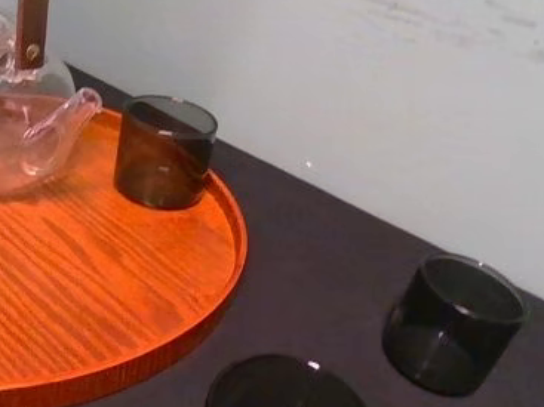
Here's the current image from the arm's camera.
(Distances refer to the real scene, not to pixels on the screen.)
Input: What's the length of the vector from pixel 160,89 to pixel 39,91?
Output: 25.2 cm
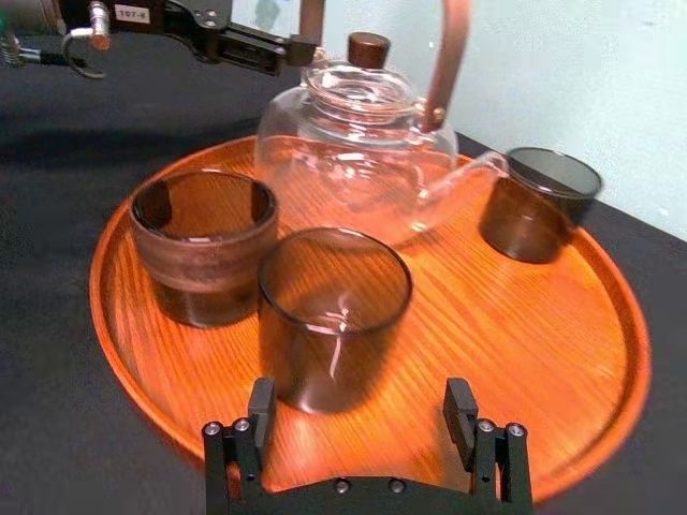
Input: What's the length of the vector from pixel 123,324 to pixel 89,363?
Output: 2.4 cm
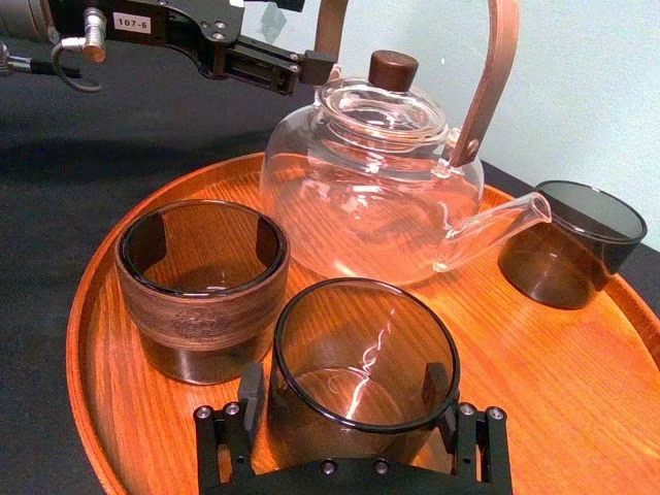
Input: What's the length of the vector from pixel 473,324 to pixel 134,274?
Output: 18.6 cm
